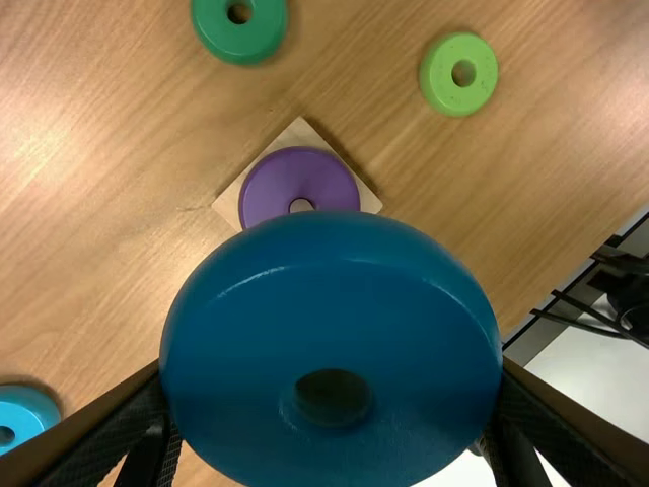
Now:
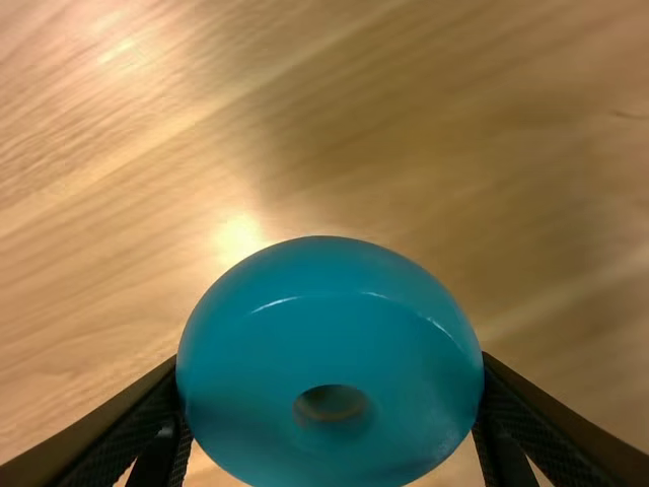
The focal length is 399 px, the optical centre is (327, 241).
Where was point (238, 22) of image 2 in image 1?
out of view
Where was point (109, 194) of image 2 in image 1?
out of view
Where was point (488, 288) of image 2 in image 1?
hidden
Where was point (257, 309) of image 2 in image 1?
moved
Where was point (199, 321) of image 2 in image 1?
on the gripper
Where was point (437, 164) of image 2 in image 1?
[91, 276]
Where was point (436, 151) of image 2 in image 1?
[86, 269]
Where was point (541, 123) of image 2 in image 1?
[143, 230]
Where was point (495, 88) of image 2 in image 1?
[102, 221]
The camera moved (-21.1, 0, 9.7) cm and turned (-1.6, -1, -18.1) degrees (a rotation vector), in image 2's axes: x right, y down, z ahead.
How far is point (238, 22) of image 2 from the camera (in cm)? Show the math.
Match in image 1: out of view, so can't triangulate
Depth ≈ 16.3 cm
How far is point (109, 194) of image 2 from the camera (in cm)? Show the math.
Match in image 1: out of view, so can't triangulate
Depth ≈ 18.2 cm
